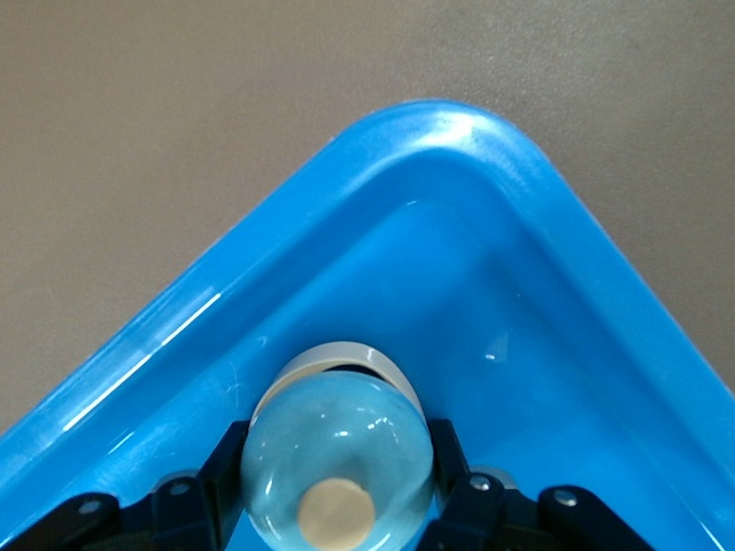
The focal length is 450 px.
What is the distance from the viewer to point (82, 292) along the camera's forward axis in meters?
0.159

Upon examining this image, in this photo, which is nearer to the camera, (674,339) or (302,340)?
(674,339)

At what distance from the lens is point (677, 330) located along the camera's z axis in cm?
11.4

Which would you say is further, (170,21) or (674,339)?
(170,21)

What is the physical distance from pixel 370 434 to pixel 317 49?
0.118m

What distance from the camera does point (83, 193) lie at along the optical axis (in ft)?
0.505

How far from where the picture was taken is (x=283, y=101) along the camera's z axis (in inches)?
5.70

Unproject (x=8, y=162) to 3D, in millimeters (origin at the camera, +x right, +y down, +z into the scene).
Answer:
(-127, -40, 155)

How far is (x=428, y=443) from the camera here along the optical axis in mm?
126

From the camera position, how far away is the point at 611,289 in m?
0.114

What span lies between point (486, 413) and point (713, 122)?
11.6cm

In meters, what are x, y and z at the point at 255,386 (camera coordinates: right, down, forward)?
(-0.040, 0.038, 0.153)

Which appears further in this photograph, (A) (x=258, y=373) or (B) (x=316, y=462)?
(A) (x=258, y=373)

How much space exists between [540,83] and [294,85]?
3.07 inches

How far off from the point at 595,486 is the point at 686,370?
0.194 ft

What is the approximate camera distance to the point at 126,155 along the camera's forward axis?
0.151 m

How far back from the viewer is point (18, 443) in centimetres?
12.9

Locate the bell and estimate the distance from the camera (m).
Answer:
[337, 459], 0.114 m
